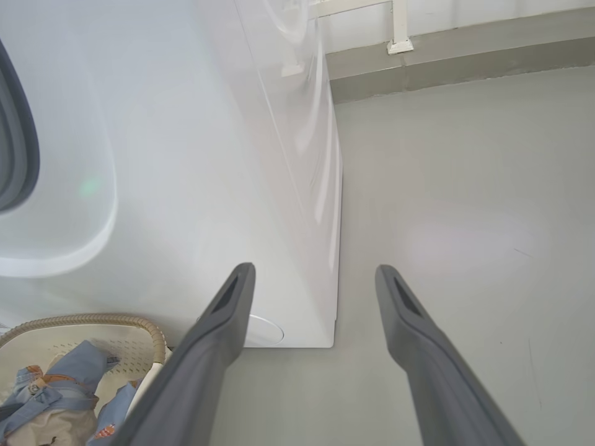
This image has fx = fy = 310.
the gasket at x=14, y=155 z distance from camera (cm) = 22.5
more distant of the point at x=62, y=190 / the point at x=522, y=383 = point at x=522, y=383
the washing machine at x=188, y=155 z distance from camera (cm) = 18.8
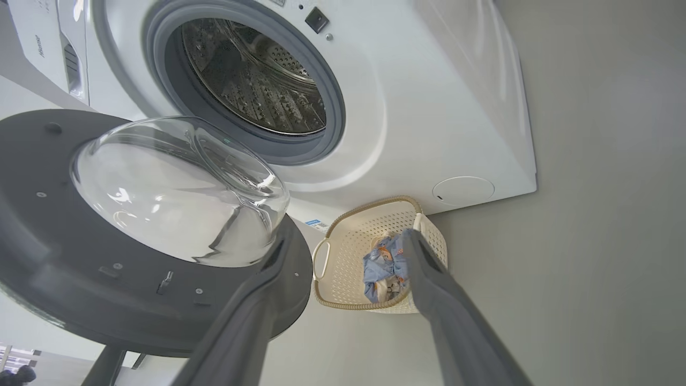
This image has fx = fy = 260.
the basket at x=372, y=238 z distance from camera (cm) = 69.1
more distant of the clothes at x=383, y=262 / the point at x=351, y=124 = clothes at x=383, y=262
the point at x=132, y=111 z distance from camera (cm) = 51.7
